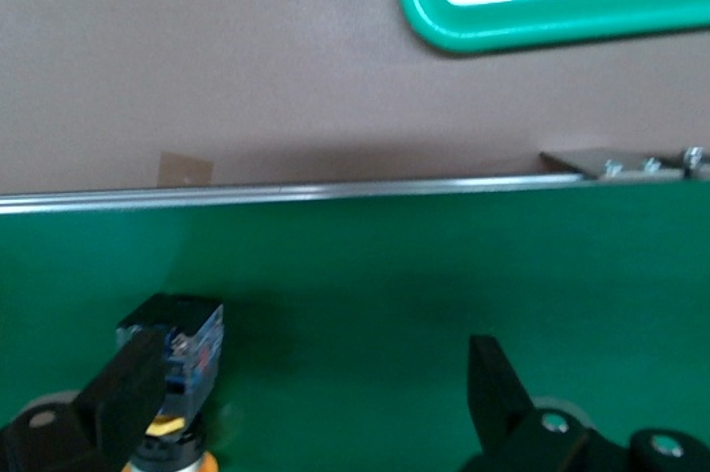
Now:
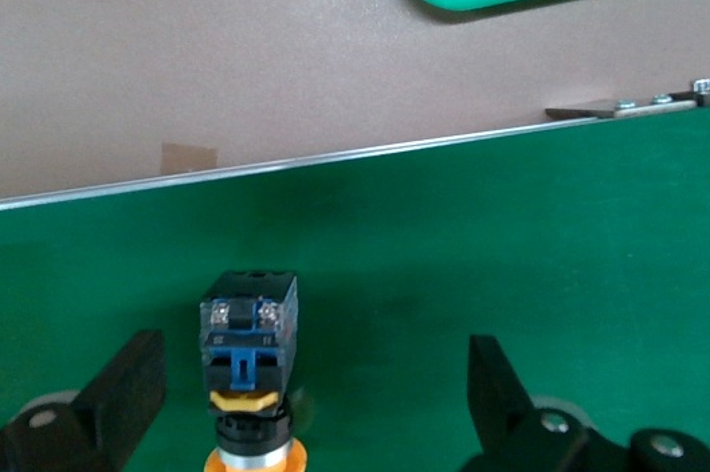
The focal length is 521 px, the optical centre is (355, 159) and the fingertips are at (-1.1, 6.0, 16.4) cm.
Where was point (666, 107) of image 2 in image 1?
[652, 177]
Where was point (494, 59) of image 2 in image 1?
[493, 98]
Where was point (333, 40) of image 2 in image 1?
[334, 66]
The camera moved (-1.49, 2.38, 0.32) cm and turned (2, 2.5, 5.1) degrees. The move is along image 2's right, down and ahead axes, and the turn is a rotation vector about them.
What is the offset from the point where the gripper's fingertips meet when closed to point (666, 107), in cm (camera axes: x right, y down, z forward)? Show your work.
Match in image 1: (652, 177)
Lens distortion: small
Corrected for the turn = (652, 177) rotated by (-2, -2.5, -5.1) degrees = (624, 170)
Parallax in y = 170 − 107 = 63 px
Pixels from centre = 170 − 159 = 11 px
Depth = (focal length × move down − pixels from centre × move ahead) ÷ parallax = (521 × 2.38 − 11 × 0.32) ÷ 63 = (1239.98 − 3.52) ÷ 63 = 1236.46 ÷ 63 = 19.6 cm
Right of the camera = (x − centre x) × depth ÷ focal length = (666 − 355) × 19.6 ÷ 521 = 11.7 cm
Down from the camera = (y − centre y) × depth ÷ focal length = (107 − 159) × 19.6 ÷ 521 = -2.0 cm
Offset = (right, down, depth) − fingertips = (11.7, -2.0, 19.6) − (-1.1, 6.0, 16.4) = (12.8, -8.0, 3.2) cm
Is that point where the fingertips would close? no
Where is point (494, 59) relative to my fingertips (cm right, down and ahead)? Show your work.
Match in image 1: (493, 98)
Lens distortion: small
Corrected for the turn = (493, 98) rotated by (-2, -2.5, -5.1) degrees = (463, 106)
Parallax in y = 106 − 59 = 47 px
Pixels from centre = 106 − 159 = -53 px
Depth = (focal length × move down − pixels from centre × move ahead) ÷ parallax = (521 × 2.38 − (-53) × 0.32) ÷ 47 = (1239.98 − (-16.96)) ÷ 47 = 1256.94 ÷ 47 = 26.7 cm
Right of the camera = (x − centre x) × depth ÷ focal length = (494 − 355) × 26.7 ÷ 521 = 7.1 cm
Down from the camera = (y − centre y) × depth ÷ focal length = (59 − 159) × 26.7 ÷ 521 = -5.1 cm
Offset = (right, down, depth) − fingertips = (7.1, -5.1, 26.7) − (-1.1, 6.0, 16.4) = (8.2, -11.1, 10.3) cm
Is that point where the fingertips would close? no
